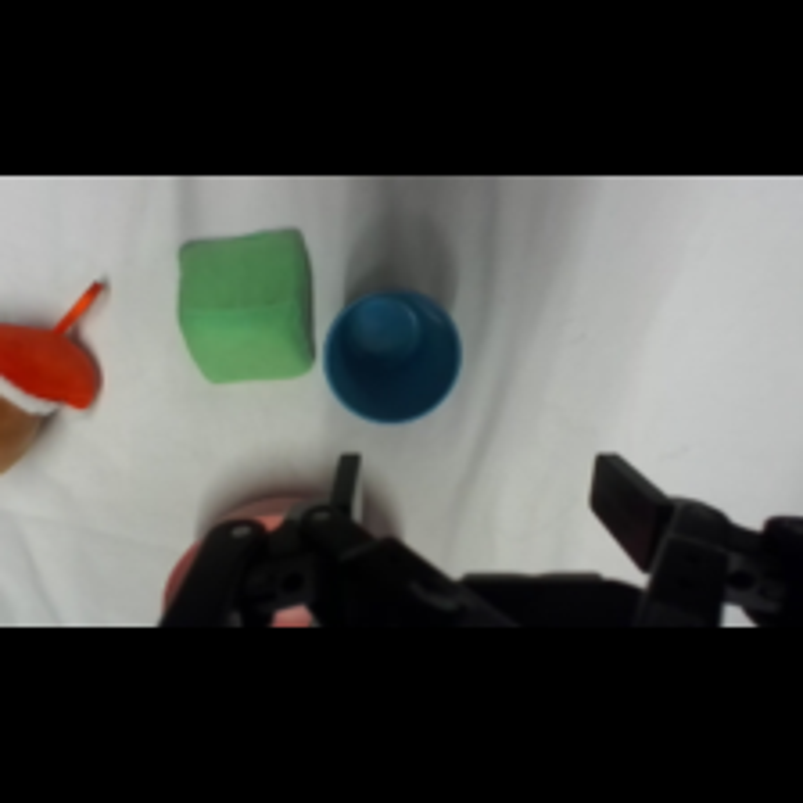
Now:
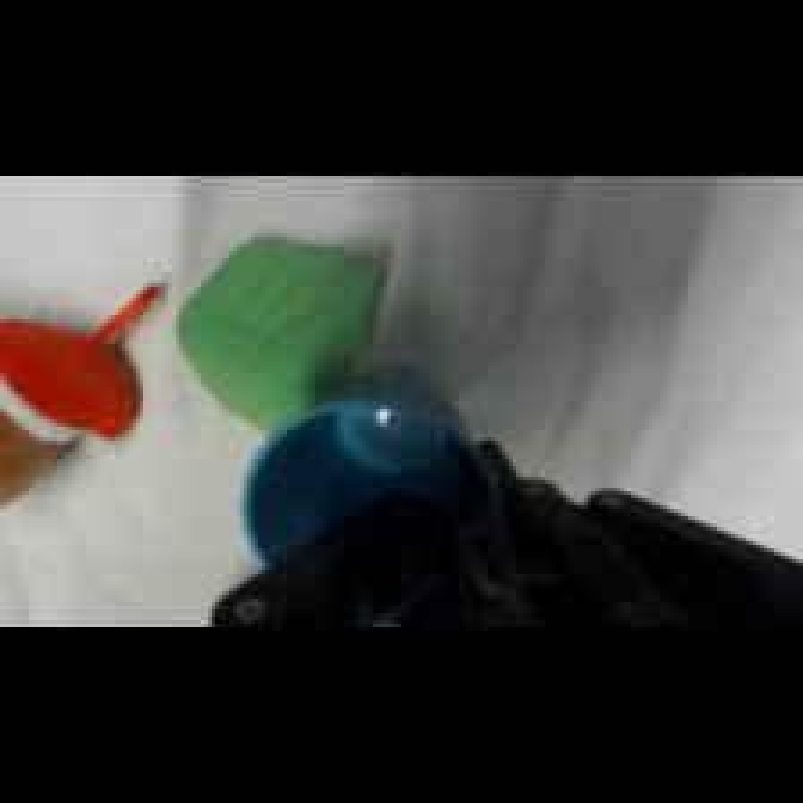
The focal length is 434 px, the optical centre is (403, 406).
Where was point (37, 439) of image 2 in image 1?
[26, 413]
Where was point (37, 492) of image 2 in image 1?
[24, 463]
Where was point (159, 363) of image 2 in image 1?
[112, 345]
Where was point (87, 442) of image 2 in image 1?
[63, 414]
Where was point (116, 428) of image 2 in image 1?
[85, 400]
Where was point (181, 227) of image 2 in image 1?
[112, 234]
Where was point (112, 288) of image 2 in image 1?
[62, 288]
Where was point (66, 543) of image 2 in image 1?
[56, 500]
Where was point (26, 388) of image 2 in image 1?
[12, 374]
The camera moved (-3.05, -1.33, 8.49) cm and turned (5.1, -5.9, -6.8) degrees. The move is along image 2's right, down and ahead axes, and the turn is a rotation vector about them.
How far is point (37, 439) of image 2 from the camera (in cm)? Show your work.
Same point in image 1: (26, 413)
Lens distortion: small
With the camera's turn undone = (26, 413) rotated by (-5.1, 5.9, 6.8) degrees = (97, 411)
Shift in x = 97 - 37 = 60 px
Pixels from centre = 97 - 403 = -306 px
Depth = (focal length * move right - pixels from centre * move ahead) / shift = (434 * (-3.05) - (-306) * 8.49) / 60 = (-1323.7 - (-2597.94)) / 60 = 1274.24 / 60 = 21.2 cm
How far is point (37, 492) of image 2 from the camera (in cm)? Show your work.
Same point in image 1: (24, 463)
Lens distortion: small
With the camera's turn undone = (24, 463) rotated by (-5.1, 5.9, 6.8) degrees = (87, 457)
Shift in x = 87 - 37 = 50 px
Pixels from centre = 87 - 403 = -316 px
Depth = (focal length * move right - pixels from centre * move ahead) / shift = (434 * (-3.05) - (-316) * 8.49) / 50 = (-1323.7 - (-2682.84)) / 50 = 1359.14 / 50 = 27.2 cm
